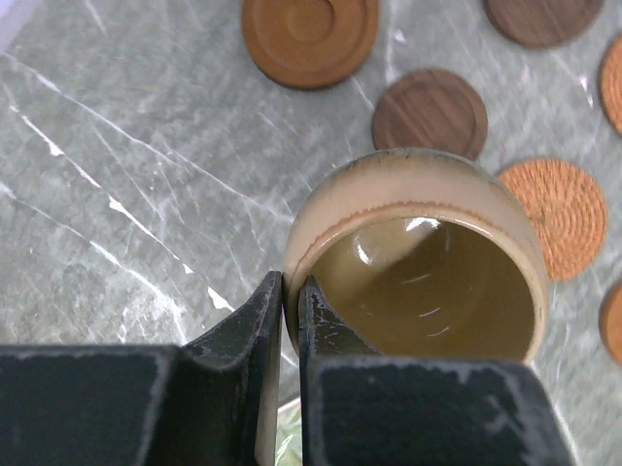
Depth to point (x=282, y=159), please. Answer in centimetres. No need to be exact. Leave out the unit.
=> 31
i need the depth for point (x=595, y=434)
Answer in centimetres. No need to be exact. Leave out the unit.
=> 31
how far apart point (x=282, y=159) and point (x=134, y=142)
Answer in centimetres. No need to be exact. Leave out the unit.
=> 13
